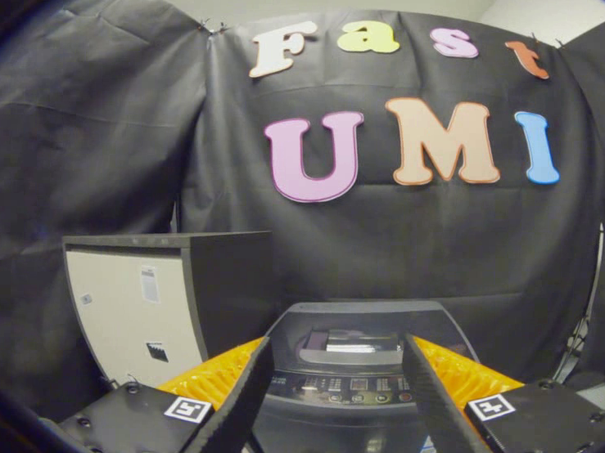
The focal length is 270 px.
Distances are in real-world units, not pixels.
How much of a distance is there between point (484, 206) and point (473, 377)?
0.731 meters

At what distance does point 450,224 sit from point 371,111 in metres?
0.442

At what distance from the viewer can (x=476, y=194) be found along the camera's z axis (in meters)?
0.645

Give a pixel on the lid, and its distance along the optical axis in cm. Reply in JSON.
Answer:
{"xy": [361, 316], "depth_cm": 55.6}

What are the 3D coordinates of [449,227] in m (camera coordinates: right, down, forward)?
(0.404, 0.001, 0.666)

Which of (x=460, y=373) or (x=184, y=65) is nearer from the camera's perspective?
(x=460, y=373)

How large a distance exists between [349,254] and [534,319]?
27.91 inches

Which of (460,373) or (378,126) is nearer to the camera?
(460,373)

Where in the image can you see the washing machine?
(354, 414)

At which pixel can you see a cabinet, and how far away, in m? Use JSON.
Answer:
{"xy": [137, 316], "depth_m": 0.364}

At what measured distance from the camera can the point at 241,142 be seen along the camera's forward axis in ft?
2.652

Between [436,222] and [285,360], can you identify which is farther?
[436,222]

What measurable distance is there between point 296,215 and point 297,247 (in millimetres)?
105

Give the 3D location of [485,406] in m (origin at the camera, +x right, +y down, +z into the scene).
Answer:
(0.057, 0.069, 0.052)

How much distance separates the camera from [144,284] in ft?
1.159

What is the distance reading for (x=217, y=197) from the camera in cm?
81.8

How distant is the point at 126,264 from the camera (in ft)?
1.187

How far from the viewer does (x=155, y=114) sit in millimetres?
671

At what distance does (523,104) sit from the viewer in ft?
1.945

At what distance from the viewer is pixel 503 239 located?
632 mm
